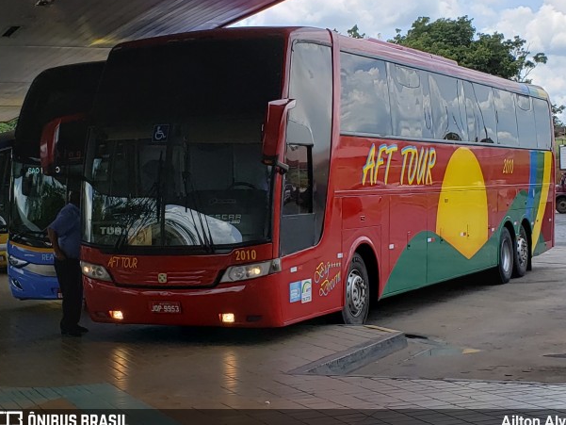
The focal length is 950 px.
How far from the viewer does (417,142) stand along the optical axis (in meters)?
14.6

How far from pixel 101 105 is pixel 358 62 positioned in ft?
11.9

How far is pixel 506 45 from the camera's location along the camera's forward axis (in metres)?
50.6

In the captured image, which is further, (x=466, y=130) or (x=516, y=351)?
(x=466, y=130)

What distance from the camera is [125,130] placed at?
11.2 metres

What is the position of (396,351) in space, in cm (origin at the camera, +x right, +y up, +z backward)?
(133, -163, -1107)

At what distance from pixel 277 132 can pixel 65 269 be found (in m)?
3.56

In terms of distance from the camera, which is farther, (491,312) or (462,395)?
(491,312)

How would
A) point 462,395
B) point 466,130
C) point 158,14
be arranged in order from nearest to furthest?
point 462,395 < point 466,130 < point 158,14

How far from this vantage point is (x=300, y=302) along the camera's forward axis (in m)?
11.2

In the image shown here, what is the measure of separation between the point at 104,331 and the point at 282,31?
181 inches

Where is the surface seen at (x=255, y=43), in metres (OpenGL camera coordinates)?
(-0.32, 1.97, -11.12)

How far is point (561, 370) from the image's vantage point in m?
9.84

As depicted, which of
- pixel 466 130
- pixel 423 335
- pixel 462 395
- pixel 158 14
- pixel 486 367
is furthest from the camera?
pixel 158 14

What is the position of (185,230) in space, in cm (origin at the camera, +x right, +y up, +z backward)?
(-110, -20, -1075)

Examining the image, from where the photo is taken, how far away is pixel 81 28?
23.2 metres

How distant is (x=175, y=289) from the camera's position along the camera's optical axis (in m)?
10.8

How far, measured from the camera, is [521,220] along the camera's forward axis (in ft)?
64.0

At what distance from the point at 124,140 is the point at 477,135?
8007mm

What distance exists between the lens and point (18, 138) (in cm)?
1522

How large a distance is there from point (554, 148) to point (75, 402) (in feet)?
53.6

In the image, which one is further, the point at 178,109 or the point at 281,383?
the point at 178,109

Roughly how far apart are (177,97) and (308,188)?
1893 millimetres
